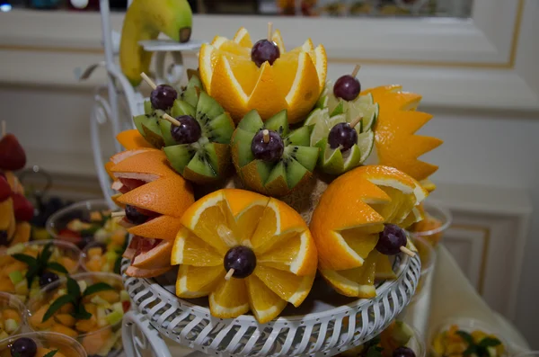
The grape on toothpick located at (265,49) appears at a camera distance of 457 millimetres.
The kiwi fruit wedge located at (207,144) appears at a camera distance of 433 millimetres.
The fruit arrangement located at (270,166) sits 421 millimetres from the camera.
